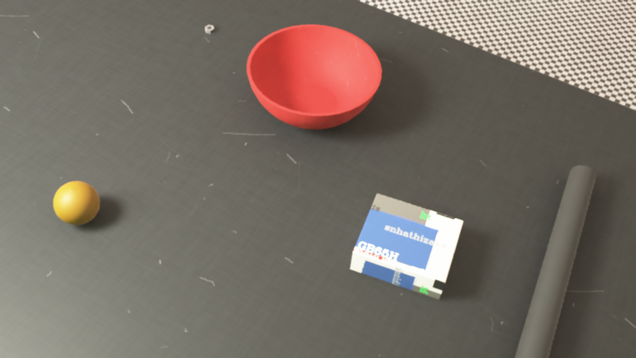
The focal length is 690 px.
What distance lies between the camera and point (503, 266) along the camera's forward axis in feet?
2.079

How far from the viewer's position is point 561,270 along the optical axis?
603 millimetres

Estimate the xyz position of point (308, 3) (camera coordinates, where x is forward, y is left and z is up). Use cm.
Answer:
(86.7, 1.2, 22.0)

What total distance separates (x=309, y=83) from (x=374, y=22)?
0.142 m

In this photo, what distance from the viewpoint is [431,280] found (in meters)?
0.591

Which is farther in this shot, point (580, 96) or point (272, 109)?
point (580, 96)

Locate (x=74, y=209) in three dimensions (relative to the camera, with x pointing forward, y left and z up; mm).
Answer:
(610, 215, -27)

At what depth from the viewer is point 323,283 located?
61.2cm

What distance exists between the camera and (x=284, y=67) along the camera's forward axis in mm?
763

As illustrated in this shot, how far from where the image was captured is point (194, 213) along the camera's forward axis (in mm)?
653

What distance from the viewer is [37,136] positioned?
70.4 centimetres

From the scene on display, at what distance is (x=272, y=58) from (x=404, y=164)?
186mm

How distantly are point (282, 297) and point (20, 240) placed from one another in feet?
0.800

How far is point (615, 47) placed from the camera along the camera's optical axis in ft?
6.823

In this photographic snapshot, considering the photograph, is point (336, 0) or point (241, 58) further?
point (336, 0)

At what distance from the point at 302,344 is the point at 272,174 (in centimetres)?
18.4

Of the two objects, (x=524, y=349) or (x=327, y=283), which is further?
(x=327, y=283)
